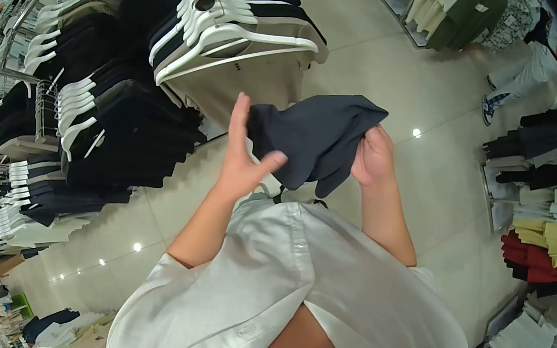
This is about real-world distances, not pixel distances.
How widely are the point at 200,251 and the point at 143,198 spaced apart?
1.491m

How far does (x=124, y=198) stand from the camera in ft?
3.695

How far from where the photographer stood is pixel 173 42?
0.483m

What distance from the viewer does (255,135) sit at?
1.434 feet

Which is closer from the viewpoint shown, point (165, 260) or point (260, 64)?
point (165, 260)

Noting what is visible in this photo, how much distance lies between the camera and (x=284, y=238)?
14.90 inches

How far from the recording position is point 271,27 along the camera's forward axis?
0.496 m

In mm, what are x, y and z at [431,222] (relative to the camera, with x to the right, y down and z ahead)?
(940, 267, 1143)

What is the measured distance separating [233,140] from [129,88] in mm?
499

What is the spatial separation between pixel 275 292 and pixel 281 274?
1.54 inches

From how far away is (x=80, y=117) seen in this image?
0.495 m

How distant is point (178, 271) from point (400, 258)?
1.239 ft

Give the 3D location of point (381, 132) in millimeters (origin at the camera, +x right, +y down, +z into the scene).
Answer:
(158, -64, 323)

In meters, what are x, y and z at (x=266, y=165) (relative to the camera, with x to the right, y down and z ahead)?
(-0.018, -0.012, 0.333)

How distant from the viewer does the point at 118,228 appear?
1724 mm

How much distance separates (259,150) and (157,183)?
907mm

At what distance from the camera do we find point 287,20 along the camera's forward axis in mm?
489

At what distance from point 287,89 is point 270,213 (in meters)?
0.572

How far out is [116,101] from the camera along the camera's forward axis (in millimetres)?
541
